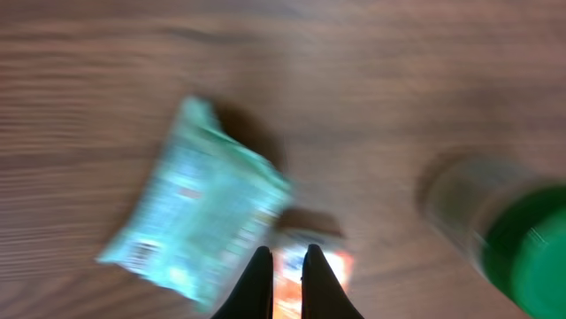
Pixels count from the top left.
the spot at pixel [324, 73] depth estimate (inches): 7
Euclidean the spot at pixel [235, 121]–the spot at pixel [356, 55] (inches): 3
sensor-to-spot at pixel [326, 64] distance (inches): 7
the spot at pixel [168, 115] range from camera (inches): 7
